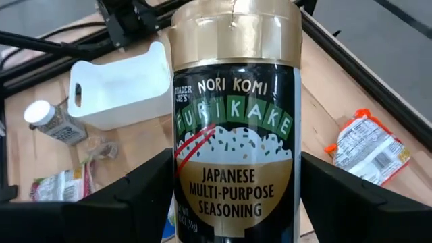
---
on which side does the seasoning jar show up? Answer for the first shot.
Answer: left
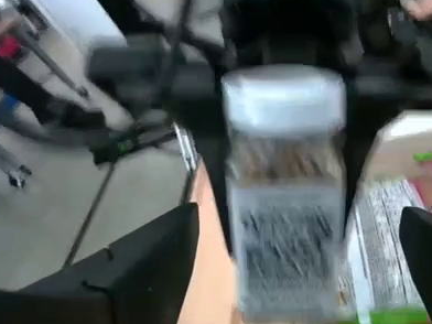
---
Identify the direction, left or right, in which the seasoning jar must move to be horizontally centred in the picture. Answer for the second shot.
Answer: left
